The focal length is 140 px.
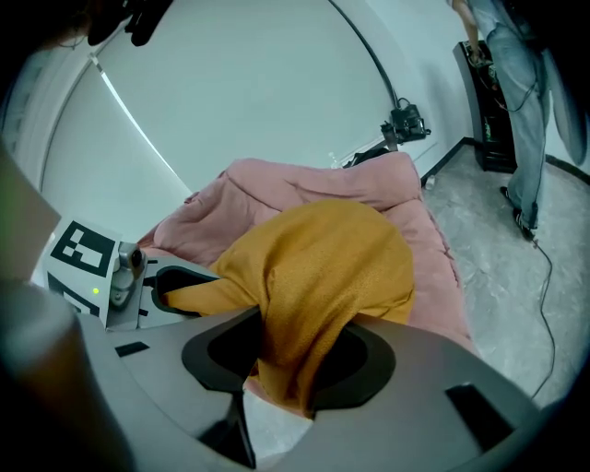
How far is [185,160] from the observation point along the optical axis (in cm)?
58.8

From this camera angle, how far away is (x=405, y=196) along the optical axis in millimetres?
357

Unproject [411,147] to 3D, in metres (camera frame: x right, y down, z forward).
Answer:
(0.866, -0.667, 0.756)

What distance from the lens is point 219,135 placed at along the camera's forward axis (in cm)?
59.2

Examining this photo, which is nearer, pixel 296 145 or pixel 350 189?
pixel 350 189

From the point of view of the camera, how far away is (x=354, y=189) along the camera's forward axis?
0.41m

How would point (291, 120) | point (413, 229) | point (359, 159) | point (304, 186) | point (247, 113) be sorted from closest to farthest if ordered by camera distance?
point (413, 229)
point (304, 186)
point (247, 113)
point (291, 120)
point (359, 159)

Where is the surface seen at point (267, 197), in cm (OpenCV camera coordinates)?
(-11.1, -15.5, 53.4)

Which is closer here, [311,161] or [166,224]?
[166,224]

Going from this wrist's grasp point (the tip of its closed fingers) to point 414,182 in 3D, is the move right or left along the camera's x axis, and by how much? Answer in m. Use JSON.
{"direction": "right", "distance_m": 0.376}

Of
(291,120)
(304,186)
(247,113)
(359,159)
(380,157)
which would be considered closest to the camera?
(380,157)

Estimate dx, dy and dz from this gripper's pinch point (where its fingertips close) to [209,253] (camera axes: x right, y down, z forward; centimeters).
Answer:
(-23.5, -0.8, 24.8)

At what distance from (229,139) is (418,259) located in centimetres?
93.8

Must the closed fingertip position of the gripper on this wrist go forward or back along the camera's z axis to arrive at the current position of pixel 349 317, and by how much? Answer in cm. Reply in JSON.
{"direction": "back", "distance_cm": 3.9}

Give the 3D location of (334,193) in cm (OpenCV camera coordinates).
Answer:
(12.9, -14.8, 44.8)

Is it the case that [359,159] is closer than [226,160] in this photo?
No

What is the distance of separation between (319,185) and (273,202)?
0.621 ft

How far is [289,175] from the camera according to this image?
1.677ft

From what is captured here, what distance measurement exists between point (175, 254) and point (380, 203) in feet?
2.00

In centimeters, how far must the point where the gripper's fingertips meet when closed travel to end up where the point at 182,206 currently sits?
48.4

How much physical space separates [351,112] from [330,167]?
0.43 meters

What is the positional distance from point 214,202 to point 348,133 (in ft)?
3.08

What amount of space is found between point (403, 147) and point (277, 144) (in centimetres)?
93.5

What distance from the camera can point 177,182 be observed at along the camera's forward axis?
2.072 ft

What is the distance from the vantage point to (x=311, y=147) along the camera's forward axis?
2.520 ft

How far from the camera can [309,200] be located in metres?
0.51

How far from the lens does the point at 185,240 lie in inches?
12.81
